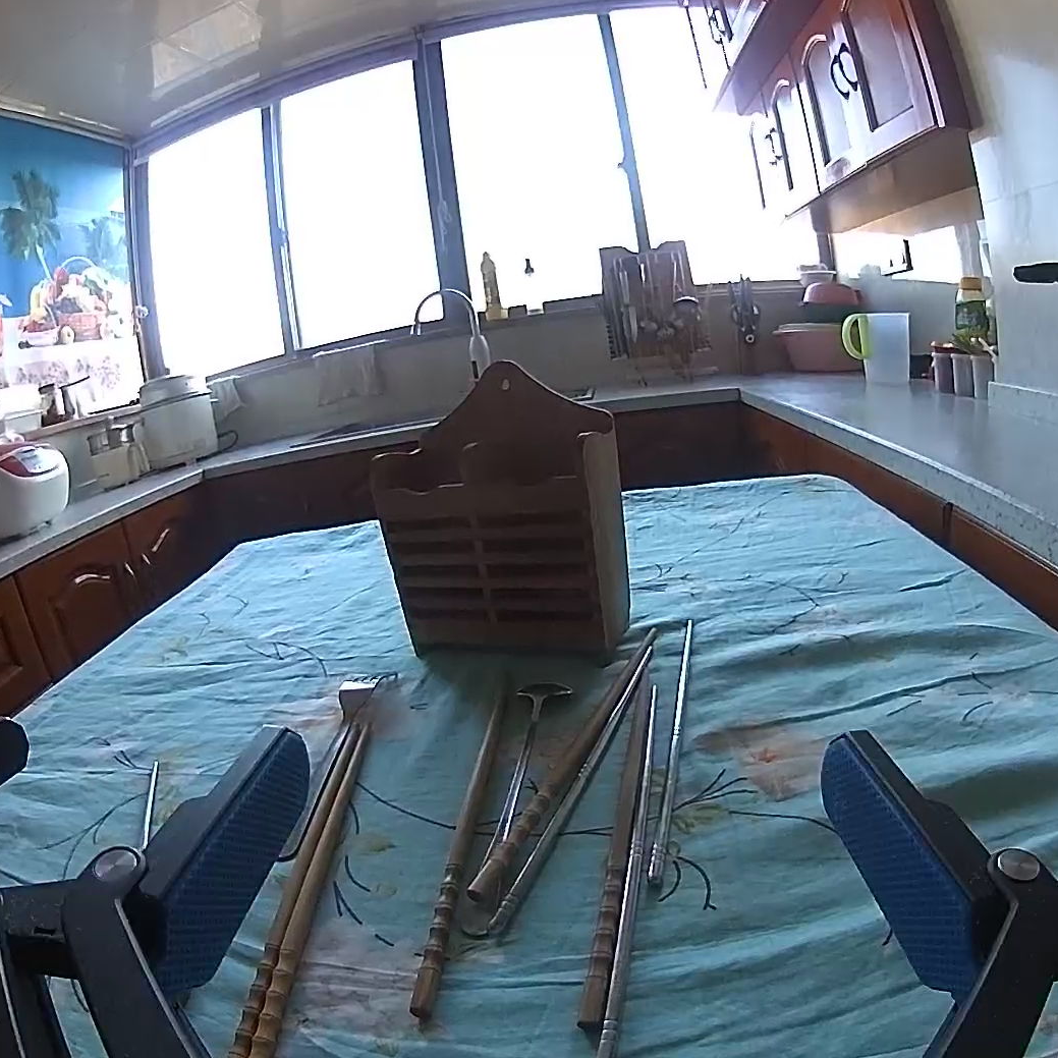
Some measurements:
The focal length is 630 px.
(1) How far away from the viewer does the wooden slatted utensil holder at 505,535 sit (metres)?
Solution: The depth is 0.375 metres.
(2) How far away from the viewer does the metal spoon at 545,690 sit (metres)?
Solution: The depth is 0.357 metres.
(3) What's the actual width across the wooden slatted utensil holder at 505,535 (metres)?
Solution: I'd say 0.157 metres.
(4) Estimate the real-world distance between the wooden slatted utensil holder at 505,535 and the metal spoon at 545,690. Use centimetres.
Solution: Estimated: 9.5 centimetres.
